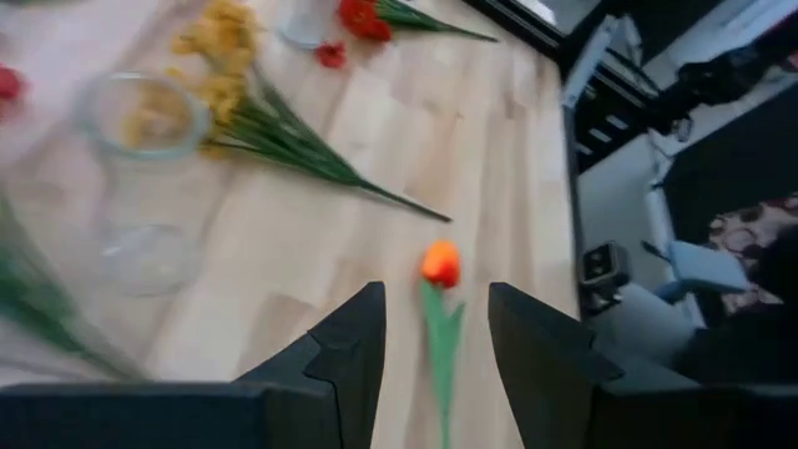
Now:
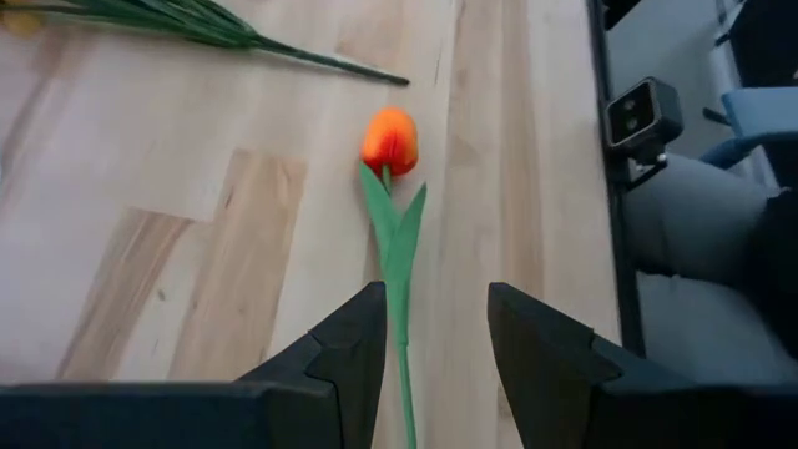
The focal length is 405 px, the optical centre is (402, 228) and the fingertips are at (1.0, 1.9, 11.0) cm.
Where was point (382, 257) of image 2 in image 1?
[433, 347]
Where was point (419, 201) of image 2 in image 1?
[461, 309]
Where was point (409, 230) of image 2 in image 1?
[453, 327]
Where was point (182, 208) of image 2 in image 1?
[303, 297]
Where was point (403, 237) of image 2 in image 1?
[448, 333]
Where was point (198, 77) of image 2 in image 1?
[317, 202]
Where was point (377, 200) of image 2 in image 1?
[433, 305]
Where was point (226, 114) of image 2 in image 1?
[333, 230]
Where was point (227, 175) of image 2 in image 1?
[331, 276]
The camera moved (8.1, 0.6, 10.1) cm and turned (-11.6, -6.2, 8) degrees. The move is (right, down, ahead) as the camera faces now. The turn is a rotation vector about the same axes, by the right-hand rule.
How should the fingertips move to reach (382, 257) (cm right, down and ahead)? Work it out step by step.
Same point in image 1: (433, 347)
Lens distortion: small
With the camera's turn undone = (433, 347) rotated by (11.6, 6.2, -8) degrees = (486, 255)
Shift in x = 486 - 382 = 104 px
Pixels from centre = 486 - 402 = 84 px
Depth = (focal length * move right - pixels from centre * move ahead) / shift = (405 * 8.1 - 84 * 10.1) / 104 = (3280.5 - 848.4) / 104 = 2432.1 / 104 = 23.4 cm
Right of the camera = (x - centre x) * depth / focal length = (382 - 402) * 23.4 / 405 = -1.2 cm
Down from the camera = (y - centre y) * depth / focal length = (257 - 228) * 23.4 / 405 = 1.7 cm
Offset = (right, down, depth) - fingertips = (-1.2, 1.7, 23.4) - (1.0, 1.9, 11.0) = (-2.2, -0.2, 12.4) cm
Would closing now pinch that exact spot? no
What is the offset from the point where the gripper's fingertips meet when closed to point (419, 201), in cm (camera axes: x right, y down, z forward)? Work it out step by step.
Same point in image 1: (461, 309)
Lens distortion: small
With the camera's turn undone = (461, 309) rotated by (11.6, 6.2, -8) degrees = (510, 215)
Shift in x = 510 - 419 = 91 px
Pixels from centre = 510 - 402 = 108 px
Depth = (focal length * move right - pixels from centre * move ahead) / shift = (405 * 8.1 - 108 * 10.1) / 91 = (3280.5 - 1090.8) / 91 = 2189.7 / 91 = 24.1 cm
Right of the camera = (x - centre x) * depth / focal length = (419 - 402) * 24.1 / 405 = 1.0 cm
Down from the camera = (y - centre y) * depth / focal length = (201 - 228) * 24.1 / 405 = -1.6 cm
Offset = (right, down, depth) - fingertips = (1.0, -1.6, 24.1) - (1.0, 1.9, 11.0) = (0.0, -3.5, 13.1) cm
Would closing now pinch that exact spot? no
